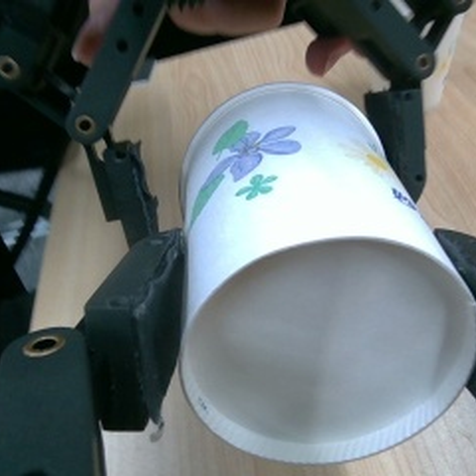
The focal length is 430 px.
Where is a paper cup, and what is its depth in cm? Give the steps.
Location: (330, 350)
Endpoints: (189, 273), (455, 273)
Apparent span = 455 - 189 = 266 px
Physical span ≈ 4.6 cm
Distance from the camera = focal length × physical span / apparent span = 430 × 4.6 / 266 = 7.4 cm
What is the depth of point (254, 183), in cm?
8.3
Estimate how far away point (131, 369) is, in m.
0.070
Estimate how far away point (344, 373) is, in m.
0.079
